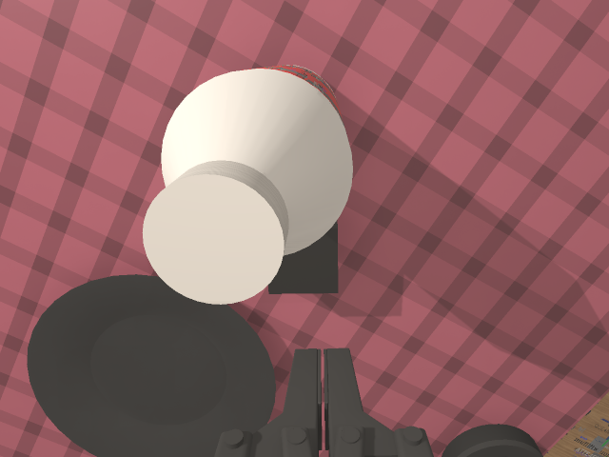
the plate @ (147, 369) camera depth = 14.4 inches
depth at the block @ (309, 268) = 11.0 inches
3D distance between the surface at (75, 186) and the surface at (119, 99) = 2.8 inches
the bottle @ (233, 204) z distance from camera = 3.6 inches
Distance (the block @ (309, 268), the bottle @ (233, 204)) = 7.6 inches
